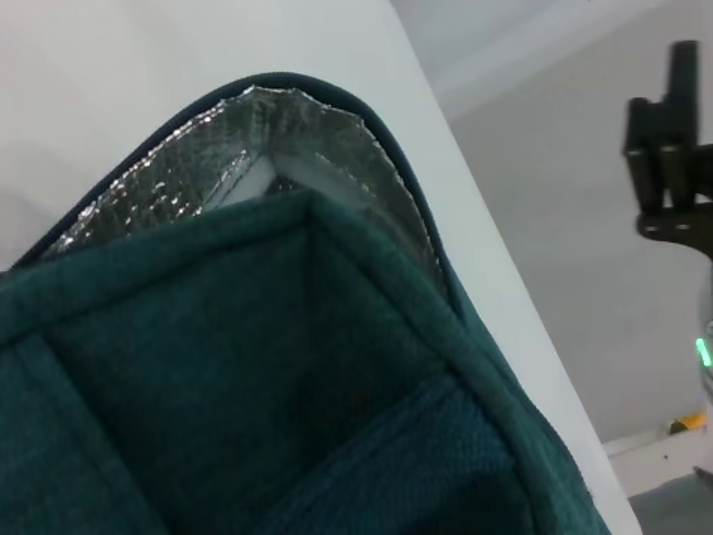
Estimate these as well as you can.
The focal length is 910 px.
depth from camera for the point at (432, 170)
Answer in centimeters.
~77.7 centimeters
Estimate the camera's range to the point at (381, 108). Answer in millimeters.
~735 millimeters
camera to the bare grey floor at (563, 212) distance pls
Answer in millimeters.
~1659 millimeters
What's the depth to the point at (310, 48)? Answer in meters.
~0.661 meters
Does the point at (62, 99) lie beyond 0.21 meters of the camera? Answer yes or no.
Yes
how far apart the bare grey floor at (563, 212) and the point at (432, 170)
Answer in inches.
~36.8 inches
